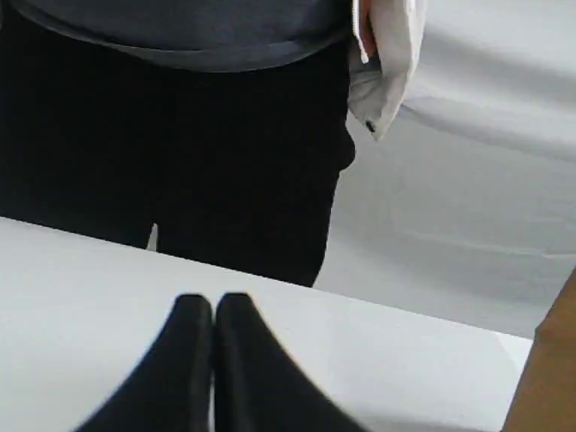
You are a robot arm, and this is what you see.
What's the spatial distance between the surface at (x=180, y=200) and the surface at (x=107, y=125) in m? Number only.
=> 0.116
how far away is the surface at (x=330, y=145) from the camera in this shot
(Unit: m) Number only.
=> 0.754
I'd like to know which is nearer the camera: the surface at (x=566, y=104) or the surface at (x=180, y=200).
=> surface at (x=180, y=200)
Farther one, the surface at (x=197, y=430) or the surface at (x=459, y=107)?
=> surface at (x=459, y=107)
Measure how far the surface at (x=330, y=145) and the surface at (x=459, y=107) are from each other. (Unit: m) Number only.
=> 0.453
